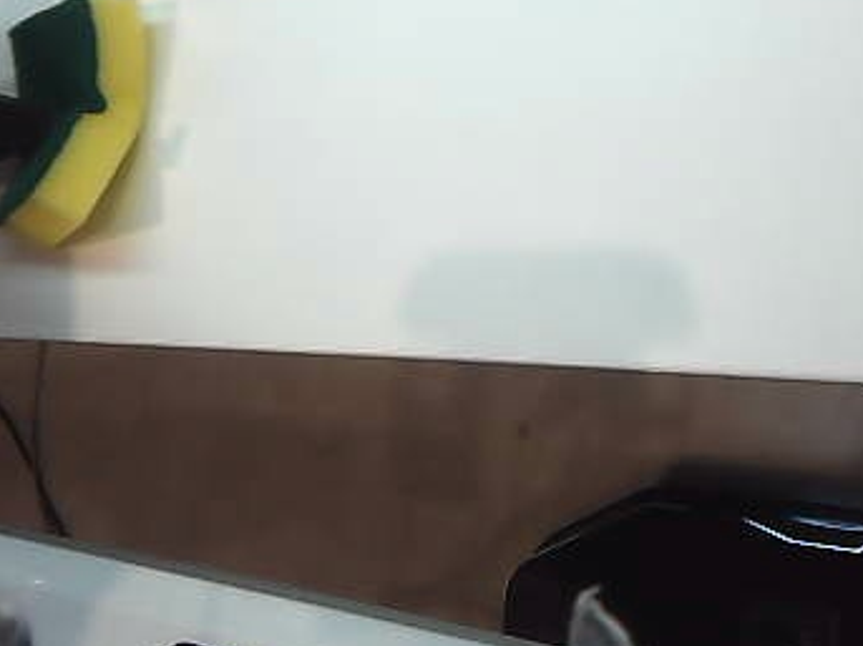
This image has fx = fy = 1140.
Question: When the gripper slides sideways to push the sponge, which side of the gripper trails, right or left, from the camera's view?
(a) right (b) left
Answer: a

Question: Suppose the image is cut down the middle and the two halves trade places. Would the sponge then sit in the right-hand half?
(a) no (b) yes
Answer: b

